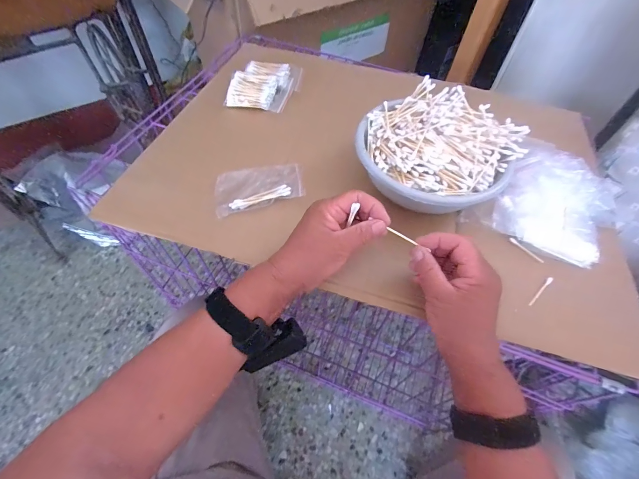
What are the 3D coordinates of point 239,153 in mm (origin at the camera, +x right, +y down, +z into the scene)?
(-145, -155, 576)

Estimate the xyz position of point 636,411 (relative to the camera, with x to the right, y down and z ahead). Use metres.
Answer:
(0.558, 0.302, 0.560)

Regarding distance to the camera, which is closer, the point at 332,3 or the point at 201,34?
the point at 201,34

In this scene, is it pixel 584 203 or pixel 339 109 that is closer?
pixel 584 203

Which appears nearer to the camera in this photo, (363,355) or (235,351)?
(235,351)

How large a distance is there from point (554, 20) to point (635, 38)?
17.8cm

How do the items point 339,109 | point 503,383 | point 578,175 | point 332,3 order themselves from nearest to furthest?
point 503,383 → point 578,175 → point 339,109 → point 332,3

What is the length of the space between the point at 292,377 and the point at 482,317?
0.674m

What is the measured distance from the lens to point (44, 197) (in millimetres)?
971

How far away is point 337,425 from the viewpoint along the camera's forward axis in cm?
79.2

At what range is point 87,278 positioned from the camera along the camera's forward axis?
0.960m

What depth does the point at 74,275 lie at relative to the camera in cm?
95.3

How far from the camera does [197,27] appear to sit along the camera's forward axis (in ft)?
2.296

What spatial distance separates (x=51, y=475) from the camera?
0.735 ft

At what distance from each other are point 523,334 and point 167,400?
38.8 cm

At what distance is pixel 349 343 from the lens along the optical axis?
0.885 m

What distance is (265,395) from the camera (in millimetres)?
811

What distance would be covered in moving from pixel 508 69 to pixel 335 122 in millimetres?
636

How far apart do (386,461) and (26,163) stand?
1412mm

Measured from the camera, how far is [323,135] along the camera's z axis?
667 mm

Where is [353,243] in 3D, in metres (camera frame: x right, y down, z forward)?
(0.033, 0.004, 0.314)

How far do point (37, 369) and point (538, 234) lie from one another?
3.666ft

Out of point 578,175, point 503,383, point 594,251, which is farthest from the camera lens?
point 578,175
